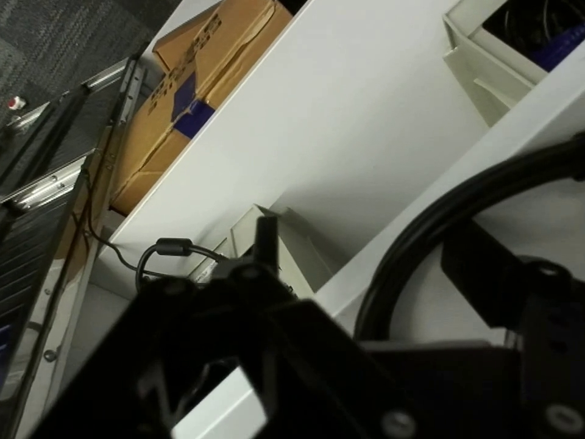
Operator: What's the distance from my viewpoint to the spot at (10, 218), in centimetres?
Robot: Approximately 64.4 cm.
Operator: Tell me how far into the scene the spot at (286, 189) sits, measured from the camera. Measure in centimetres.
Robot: About 55.9 cm from the camera.
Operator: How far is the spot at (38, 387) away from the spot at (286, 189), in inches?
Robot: Estimated: 12.8 in.
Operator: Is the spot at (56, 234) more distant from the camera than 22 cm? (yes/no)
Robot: Yes.
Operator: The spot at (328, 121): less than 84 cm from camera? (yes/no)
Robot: Yes.
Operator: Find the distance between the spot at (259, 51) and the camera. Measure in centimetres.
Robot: Looks like 57.6 cm.
